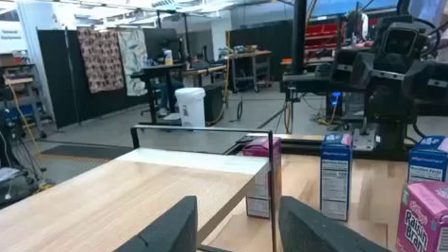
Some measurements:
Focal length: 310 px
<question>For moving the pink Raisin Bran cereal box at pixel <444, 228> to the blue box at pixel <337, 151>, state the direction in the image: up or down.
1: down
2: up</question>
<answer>2</answer>
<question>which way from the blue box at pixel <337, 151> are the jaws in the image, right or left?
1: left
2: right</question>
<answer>1</answer>
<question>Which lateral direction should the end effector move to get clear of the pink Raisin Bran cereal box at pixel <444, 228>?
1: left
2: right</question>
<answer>1</answer>
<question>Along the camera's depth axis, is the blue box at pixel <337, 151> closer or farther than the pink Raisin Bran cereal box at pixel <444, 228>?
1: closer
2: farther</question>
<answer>2</answer>
